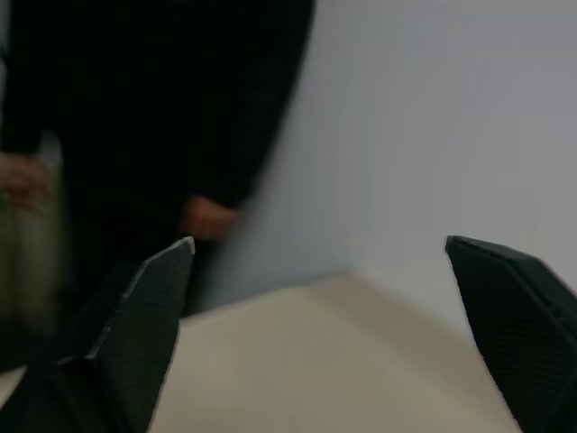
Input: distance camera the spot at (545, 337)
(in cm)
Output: Approximately 6.3 cm.
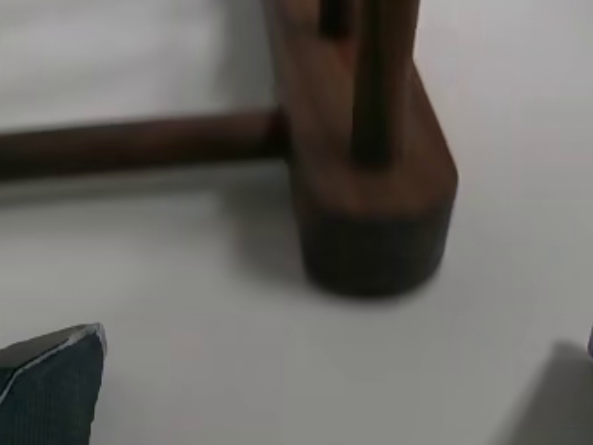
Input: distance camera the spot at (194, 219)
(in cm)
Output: Approximately 12.4 cm.
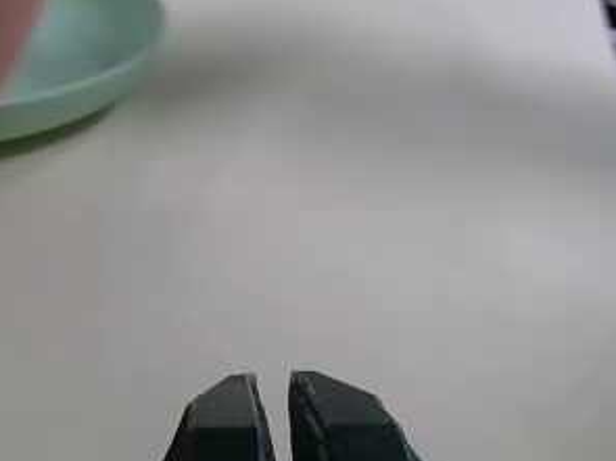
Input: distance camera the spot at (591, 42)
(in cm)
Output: Approximately 48.5 cm.
